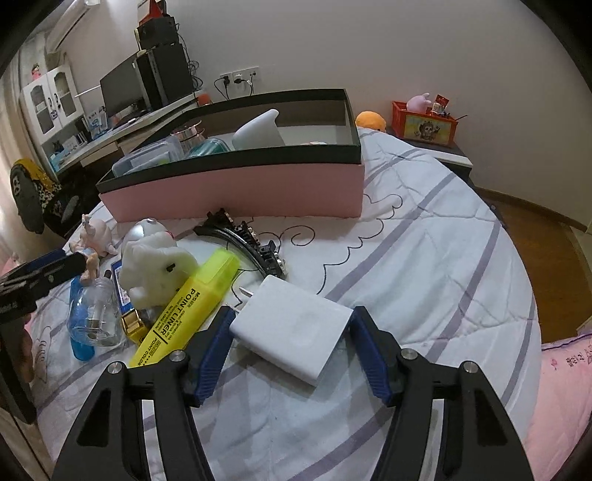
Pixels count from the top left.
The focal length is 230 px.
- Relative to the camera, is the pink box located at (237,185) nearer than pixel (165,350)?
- No.
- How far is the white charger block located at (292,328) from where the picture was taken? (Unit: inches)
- 4.0 in.
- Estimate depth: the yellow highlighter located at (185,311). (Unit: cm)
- 12.3 cm.
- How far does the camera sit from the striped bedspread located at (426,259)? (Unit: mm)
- 133 mm.
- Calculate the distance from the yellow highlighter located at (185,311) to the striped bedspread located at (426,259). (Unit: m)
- 0.156 m.
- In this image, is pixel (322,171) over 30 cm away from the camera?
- No.
